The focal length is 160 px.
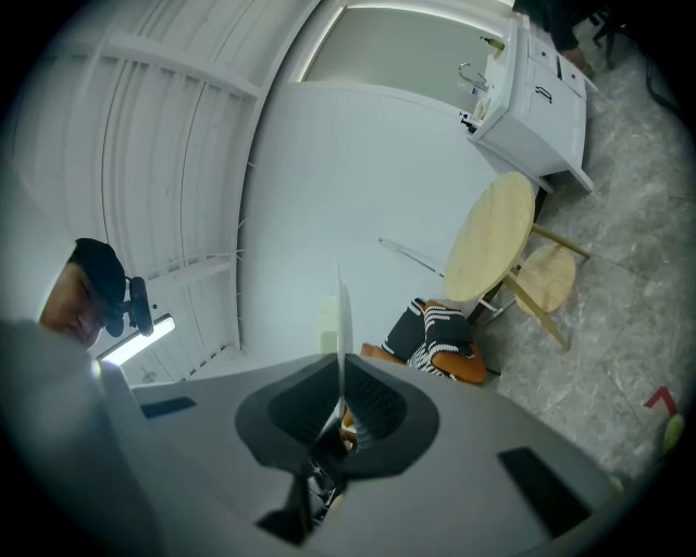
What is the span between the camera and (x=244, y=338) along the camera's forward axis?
2.369 m

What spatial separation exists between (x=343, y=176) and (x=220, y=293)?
2070mm

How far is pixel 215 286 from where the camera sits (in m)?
1.763

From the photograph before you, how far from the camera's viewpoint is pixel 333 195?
1.249m

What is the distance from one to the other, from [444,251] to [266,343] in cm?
244.8

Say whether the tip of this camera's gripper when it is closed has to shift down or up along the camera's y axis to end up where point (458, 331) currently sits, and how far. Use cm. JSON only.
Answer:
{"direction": "down", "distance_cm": 27.7}

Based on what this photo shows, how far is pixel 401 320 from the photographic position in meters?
1.403

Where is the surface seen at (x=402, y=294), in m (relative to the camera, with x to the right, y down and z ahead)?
(0.450, 0.135, 1.354)

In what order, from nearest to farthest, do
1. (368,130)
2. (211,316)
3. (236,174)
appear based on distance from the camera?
(368,130), (236,174), (211,316)

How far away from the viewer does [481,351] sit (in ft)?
3.310

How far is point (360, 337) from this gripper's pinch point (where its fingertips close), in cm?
160.8

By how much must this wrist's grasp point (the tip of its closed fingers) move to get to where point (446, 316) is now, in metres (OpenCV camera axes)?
(0.691, 0.214, 0.947)

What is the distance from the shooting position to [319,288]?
157.5 cm

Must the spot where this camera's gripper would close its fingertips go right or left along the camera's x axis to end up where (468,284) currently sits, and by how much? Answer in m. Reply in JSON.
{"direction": "right", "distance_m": 0.448}

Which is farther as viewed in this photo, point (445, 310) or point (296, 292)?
point (296, 292)

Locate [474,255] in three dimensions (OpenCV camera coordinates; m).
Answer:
(0.500, -0.094, 0.564)

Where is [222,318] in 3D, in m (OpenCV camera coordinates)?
(-1.875, 0.586, 2.029)

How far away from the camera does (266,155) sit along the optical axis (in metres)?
1.267

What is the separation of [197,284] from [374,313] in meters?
2.037

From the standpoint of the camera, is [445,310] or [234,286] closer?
[445,310]

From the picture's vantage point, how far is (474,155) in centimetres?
82.9

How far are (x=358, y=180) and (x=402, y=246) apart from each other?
2.035 feet

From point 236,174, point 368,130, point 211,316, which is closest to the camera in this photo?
point 368,130

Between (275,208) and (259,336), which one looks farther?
(259,336)

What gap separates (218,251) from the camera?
159.1 centimetres

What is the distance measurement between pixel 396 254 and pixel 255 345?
8.146ft

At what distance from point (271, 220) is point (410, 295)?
1.489 meters
